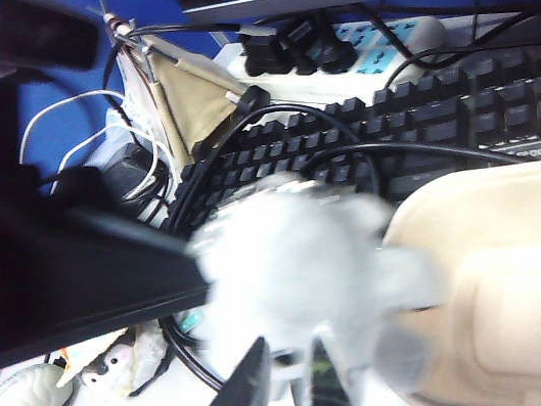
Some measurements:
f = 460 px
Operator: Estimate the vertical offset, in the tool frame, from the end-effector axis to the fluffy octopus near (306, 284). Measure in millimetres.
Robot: down by 31 millimetres
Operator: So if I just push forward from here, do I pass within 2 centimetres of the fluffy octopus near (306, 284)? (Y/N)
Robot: N
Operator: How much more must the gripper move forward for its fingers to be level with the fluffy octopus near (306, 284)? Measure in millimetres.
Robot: ~45 millimetres
